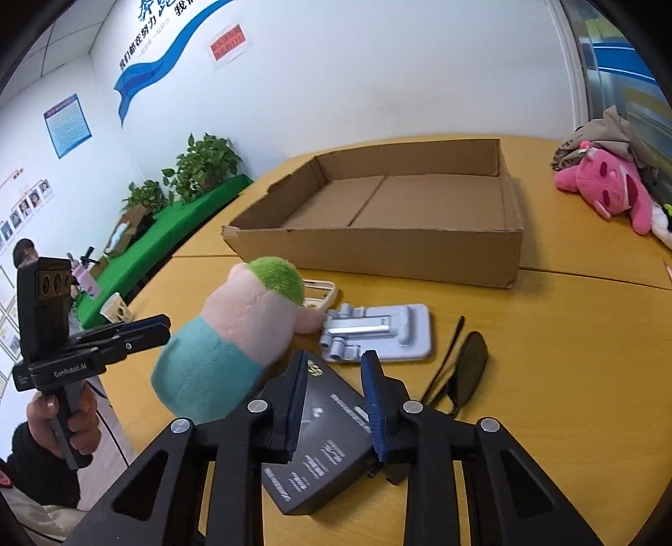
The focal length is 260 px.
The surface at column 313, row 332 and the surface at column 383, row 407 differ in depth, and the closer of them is the surface at column 383, row 407.
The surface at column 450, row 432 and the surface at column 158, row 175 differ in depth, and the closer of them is the surface at column 450, row 432.
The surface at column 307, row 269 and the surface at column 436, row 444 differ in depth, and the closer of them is the surface at column 436, row 444.
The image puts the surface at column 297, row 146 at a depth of 109.9 cm.
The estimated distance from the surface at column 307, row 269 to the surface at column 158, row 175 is 216.1 cm.
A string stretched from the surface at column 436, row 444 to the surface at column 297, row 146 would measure 129.0 cm.
